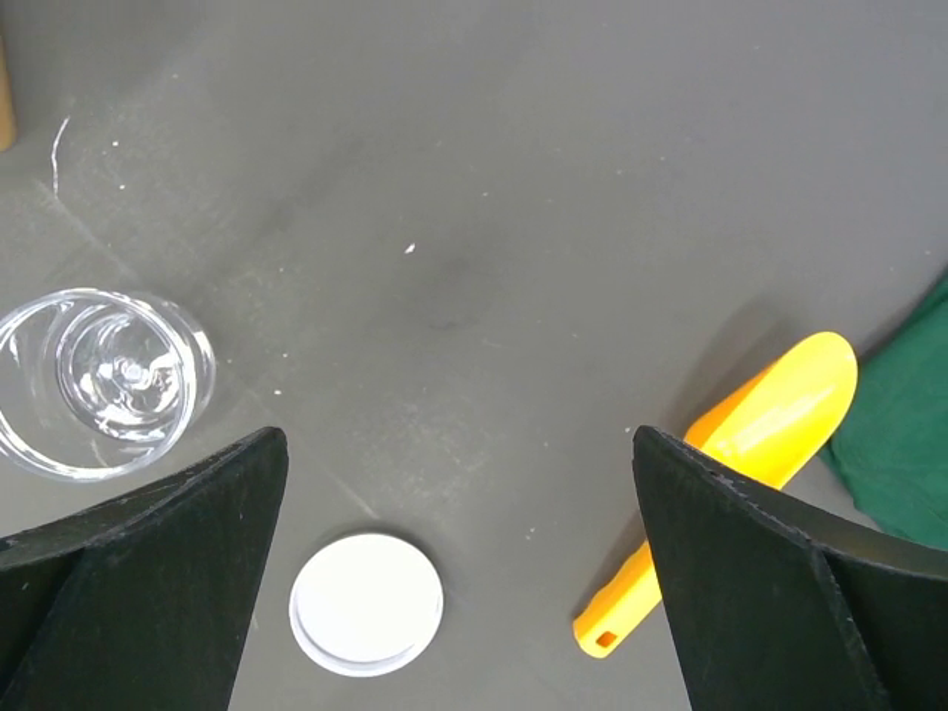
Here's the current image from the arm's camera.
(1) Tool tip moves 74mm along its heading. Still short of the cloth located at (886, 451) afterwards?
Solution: Yes.
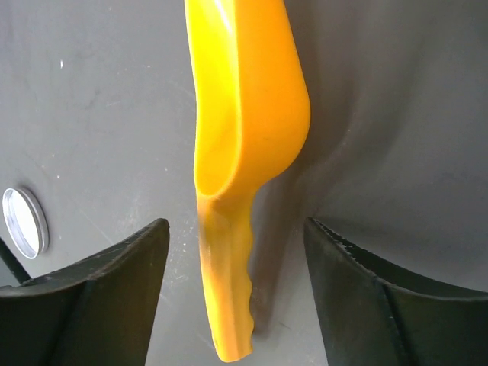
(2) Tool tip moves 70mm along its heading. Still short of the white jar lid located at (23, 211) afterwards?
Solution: Yes.
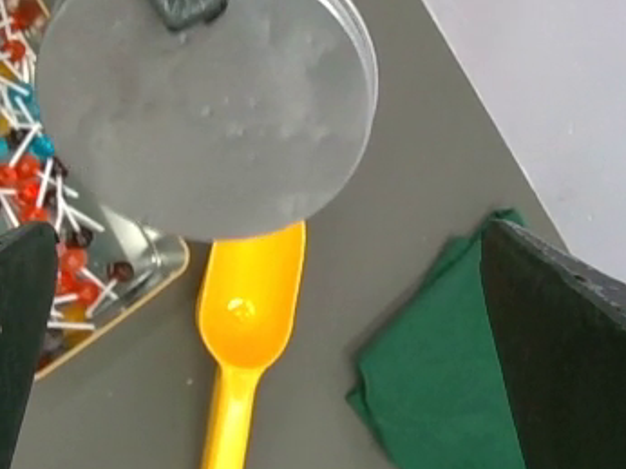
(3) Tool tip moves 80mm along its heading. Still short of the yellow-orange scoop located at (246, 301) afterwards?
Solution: Yes.
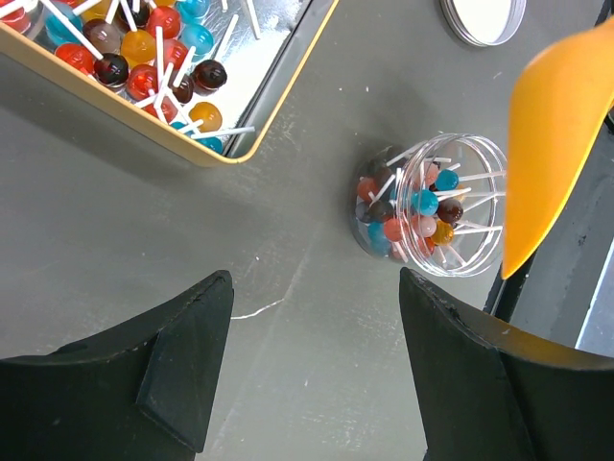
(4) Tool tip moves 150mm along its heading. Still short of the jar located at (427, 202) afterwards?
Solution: No.
